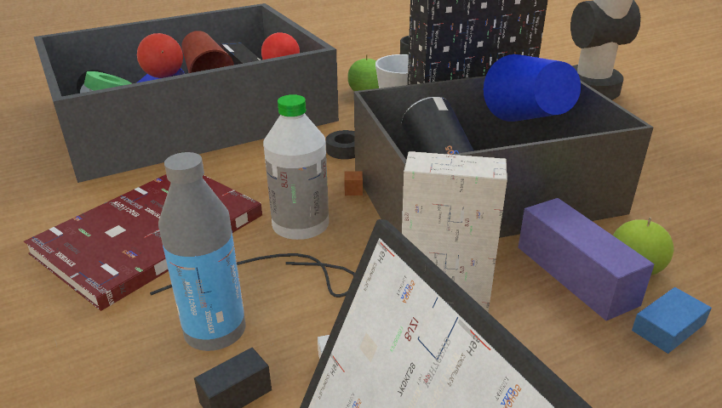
Input: Tell me the distance from the viewpoint to point (213,14).
Output: 1107 mm
Input: How far away from the viewer does the block near (234,382) sit?
Output: 505 mm
Input: Find the distance between the cup near (530,87) and the camera.
Output: 739 mm
